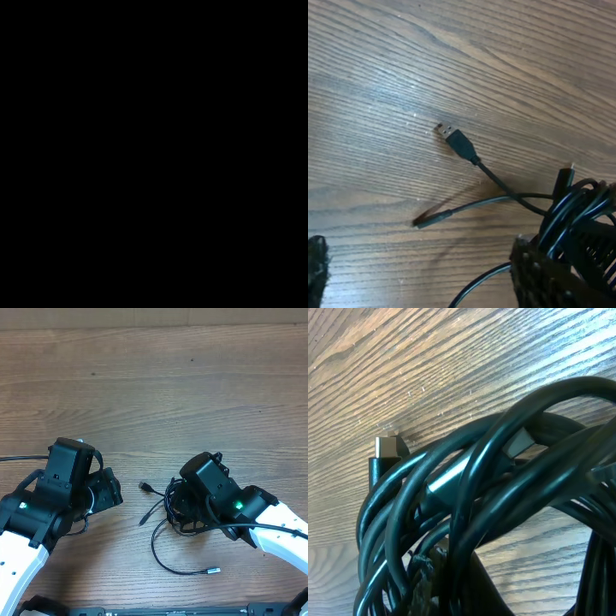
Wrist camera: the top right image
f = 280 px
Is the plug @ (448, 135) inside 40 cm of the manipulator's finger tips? yes
